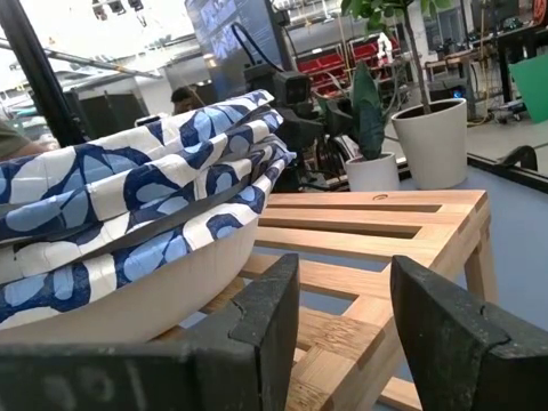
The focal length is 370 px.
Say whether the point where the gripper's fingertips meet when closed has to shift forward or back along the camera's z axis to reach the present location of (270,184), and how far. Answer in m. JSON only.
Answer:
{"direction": "forward", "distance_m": 0.031}

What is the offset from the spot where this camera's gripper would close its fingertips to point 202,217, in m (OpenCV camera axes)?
(-0.043, -0.016, 0.008)

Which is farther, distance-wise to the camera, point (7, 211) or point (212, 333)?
point (7, 211)

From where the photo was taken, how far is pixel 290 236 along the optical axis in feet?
0.65

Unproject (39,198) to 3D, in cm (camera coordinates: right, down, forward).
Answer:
(-5.7, -0.2, 9.6)

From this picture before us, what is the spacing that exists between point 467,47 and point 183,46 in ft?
12.10

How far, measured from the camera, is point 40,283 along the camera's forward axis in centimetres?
9.9

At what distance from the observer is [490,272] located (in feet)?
0.61

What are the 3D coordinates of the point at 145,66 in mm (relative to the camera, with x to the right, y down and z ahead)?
(-1423, -1552, 4317)

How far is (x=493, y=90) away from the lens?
4.72 meters

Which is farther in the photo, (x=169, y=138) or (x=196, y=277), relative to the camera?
(x=196, y=277)

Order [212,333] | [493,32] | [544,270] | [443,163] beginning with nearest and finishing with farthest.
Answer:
[212,333]
[544,270]
[443,163]
[493,32]

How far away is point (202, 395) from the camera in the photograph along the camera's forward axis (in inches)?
1.55

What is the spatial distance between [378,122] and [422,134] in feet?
0.26

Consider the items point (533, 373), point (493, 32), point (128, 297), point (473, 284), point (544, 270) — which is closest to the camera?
point (533, 373)

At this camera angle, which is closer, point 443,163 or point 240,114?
point 240,114

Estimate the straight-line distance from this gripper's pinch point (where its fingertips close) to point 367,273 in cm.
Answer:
3.8

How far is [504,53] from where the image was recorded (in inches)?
172.76

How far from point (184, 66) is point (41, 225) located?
15.407 feet

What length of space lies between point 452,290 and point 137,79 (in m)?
4.70

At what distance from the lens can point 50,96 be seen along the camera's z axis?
28.29 inches

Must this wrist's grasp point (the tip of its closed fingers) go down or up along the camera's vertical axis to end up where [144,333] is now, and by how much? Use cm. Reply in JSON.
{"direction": "down", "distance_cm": 2.7}

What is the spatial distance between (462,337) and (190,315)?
4.49 inches

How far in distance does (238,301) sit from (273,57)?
1.11m

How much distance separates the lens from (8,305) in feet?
0.32

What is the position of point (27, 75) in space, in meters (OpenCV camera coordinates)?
(-0.438, -0.232, 0.710)

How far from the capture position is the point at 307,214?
223 millimetres
